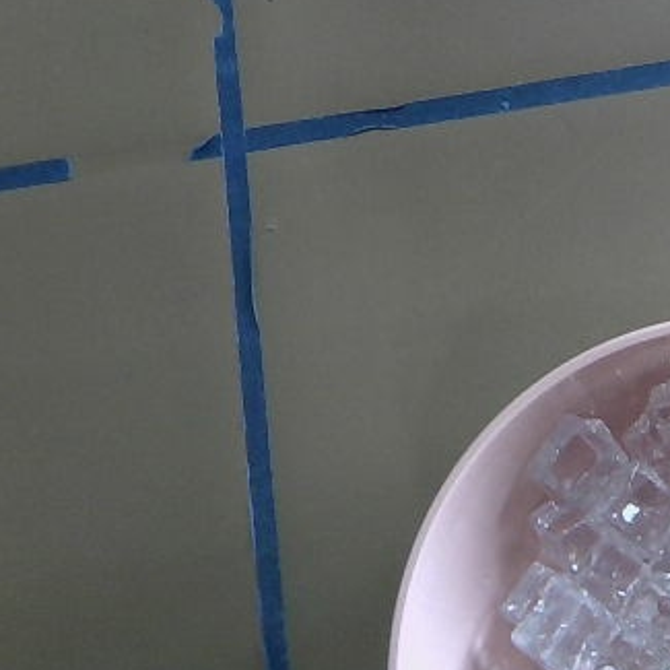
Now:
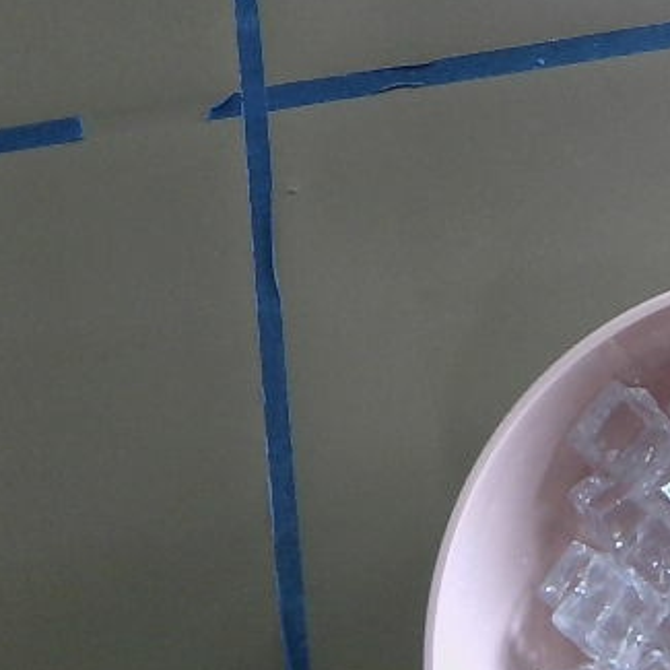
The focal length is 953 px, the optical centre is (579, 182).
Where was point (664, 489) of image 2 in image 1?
[615, 516]
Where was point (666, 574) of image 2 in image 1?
[617, 595]
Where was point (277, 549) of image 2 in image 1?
[258, 568]
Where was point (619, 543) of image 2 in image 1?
[575, 565]
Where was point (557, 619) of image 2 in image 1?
[516, 637]
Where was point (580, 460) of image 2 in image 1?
[539, 487]
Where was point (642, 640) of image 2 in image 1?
[595, 656]
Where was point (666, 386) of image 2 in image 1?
[620, 417]
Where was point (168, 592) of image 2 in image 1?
[155, 609]
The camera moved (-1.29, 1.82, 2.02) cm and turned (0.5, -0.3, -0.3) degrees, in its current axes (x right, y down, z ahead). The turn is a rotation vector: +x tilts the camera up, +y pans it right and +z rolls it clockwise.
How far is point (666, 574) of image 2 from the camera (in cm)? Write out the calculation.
Same point in image 1: (617, 595)
Lens distortion: small
Corrected for the turn = (617, 595) rotated by (-0.5, 0.3, 0.3) degrees = (620, 605)
Disparity in x = 620 − 666 = -46 px
Pixels from centre = 620 − 579 = 41 px
Depth = (focal length × move right − pixels from centre × move ahead) ÷ disparity = (953 × (-1.29) − 41 × 2.02) ÷ (-46) = (-1229.37 − 82.82) ÷ (-46) = -1312.19 ÷ (-46) = 28.5 cm
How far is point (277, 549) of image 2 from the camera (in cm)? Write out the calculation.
Same point in image 1: (258, 568)
Lens distortion: small
Corrected for the turn = (258, 568) rotated by (-0.5, 0.3, 0.3) degrees = (260, 575)
Disparity in y = 575 − 549 = 26 px
Pixels from centre = 575 − 182 = 393 px
Depth = (focal length × move down − pixels from centre × move ahead) ÷ disparity = (953 × 1.82 − 393 × 2.02) ÷ 26 = (1734.46 − 793.86) ÷ 26 = 940.6 ÷ 26 = 36.2 cm
